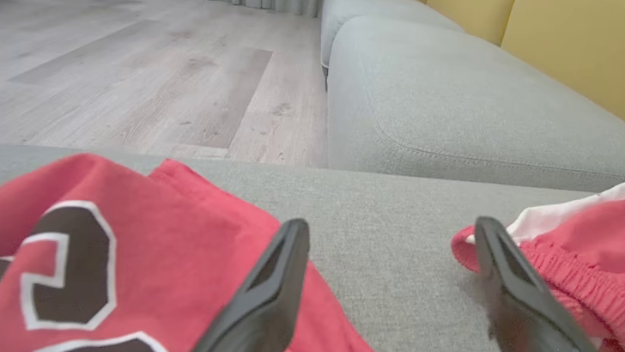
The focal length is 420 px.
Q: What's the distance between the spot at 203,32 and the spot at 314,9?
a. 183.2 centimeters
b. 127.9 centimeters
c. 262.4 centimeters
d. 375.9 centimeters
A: b. 127.9 centimeters
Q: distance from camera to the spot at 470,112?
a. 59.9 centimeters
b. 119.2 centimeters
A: a. 59.9 centimeters
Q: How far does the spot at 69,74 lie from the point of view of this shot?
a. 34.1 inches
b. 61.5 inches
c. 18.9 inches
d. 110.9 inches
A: b. 61.5 inches
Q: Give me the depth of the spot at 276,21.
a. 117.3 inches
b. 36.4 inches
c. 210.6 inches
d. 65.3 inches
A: a. 117.3 inches
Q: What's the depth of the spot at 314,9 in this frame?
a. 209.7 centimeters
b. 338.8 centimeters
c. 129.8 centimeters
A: b. 338.8 centimeters
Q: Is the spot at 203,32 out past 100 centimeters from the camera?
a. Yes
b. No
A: a. Yes
